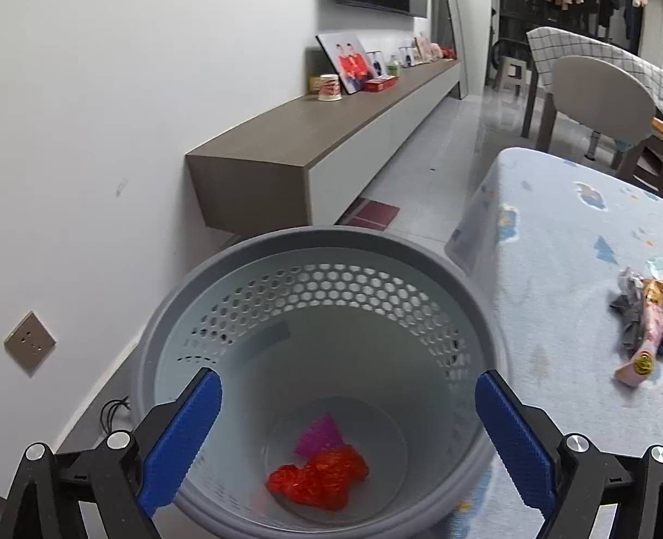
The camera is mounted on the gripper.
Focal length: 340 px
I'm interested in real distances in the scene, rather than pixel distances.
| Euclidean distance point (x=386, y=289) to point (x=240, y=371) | 0.174 m. |
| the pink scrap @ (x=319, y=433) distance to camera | 0.382 m. |
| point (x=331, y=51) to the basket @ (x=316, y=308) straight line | 0.991 m. |
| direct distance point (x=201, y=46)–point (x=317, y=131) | 0.355 m. |
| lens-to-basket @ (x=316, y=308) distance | 0.353 m. |
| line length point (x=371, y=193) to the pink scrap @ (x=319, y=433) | 1.017 m. |
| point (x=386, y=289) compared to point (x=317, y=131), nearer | Point (x=386, y=289). |
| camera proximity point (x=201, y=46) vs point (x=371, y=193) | Point (x=201, y=46). |
